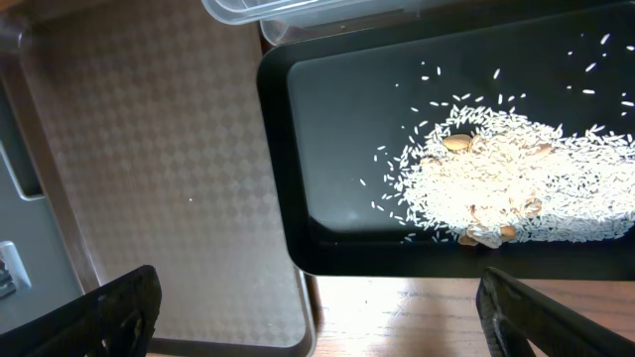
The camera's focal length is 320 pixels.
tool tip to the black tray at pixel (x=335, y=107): 198 millimetres
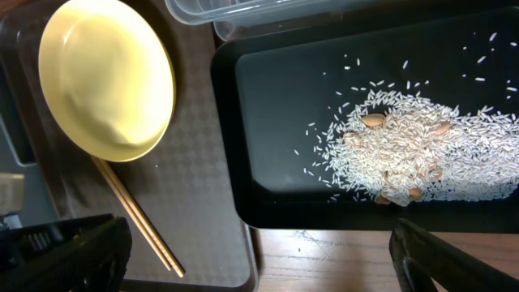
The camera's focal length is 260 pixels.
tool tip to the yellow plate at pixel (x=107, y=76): 308 millimetres
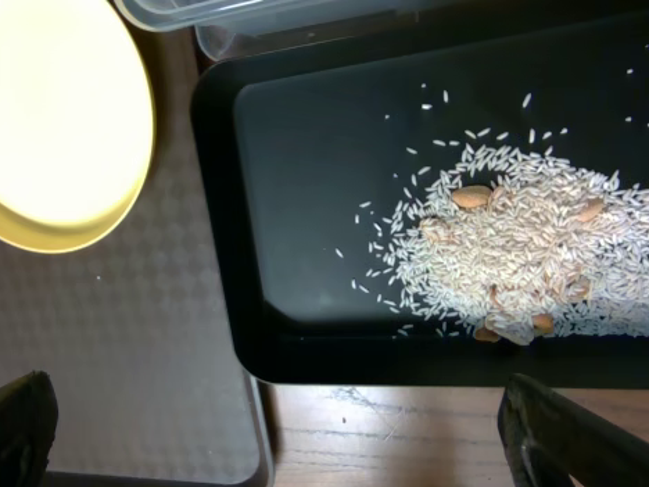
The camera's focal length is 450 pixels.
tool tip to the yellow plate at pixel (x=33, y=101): 296 millimetres
